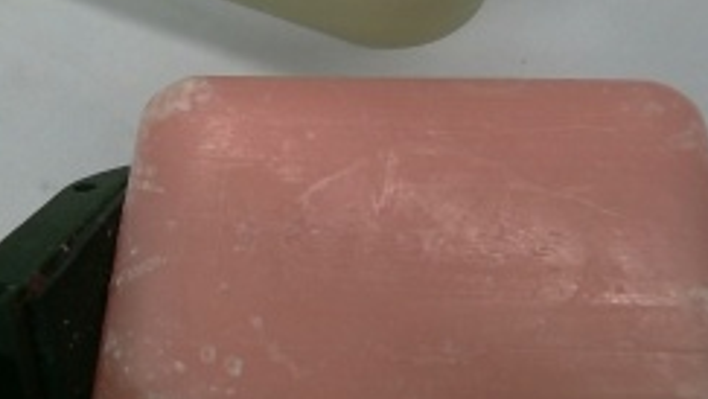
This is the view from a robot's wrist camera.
estimated 3D distance, the spot at (x=252, y=348) to the pink soap bar at pixel (x=438, y=292): 2 centimetres
more distant: the pink soap bar at pixel (x=438, y=292) or the spot at (x=482, y=65): the spot at (x=482, y=65)
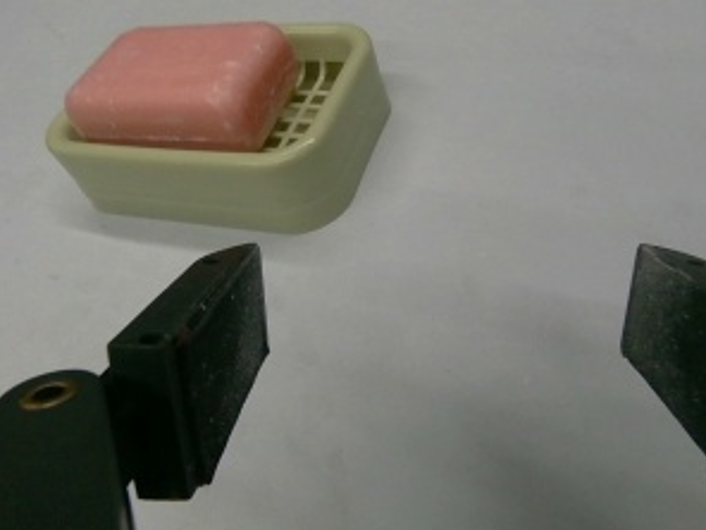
estimated 3D distance, the soap at pixel (x=184, y=84) to the spot at (x=614, y=254): 16 centimetres
more distant: the spot at (x=614, y=254) or the spot at (x=58, y=282): the spot at (x=58, y=282)
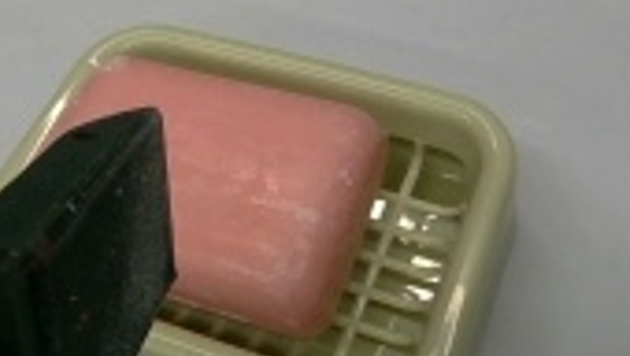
estimated 3D distance, the pink soap at pixel (x=261, y=205) to the spot at (x=268, y=346): 3 centimetres
more distant: the pink soap at pixel (x=261, y=205) or the spot at (x=554, y=101): the spot at (x=554, y=101)
